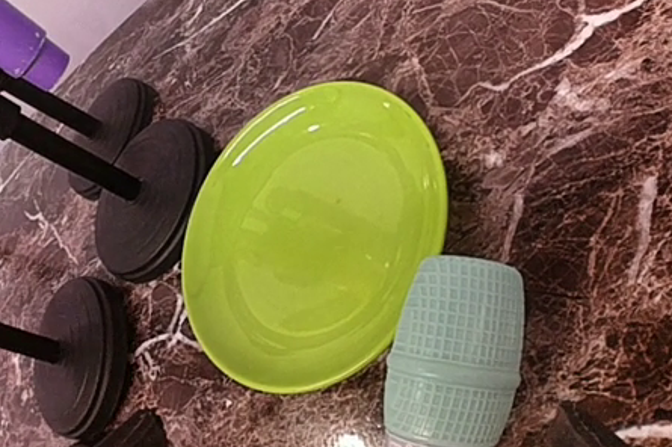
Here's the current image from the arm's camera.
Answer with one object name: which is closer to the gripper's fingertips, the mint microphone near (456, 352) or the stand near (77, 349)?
The mint microphone.
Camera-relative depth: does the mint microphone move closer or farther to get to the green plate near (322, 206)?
Farther.
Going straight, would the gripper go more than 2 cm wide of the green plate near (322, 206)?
Yep.
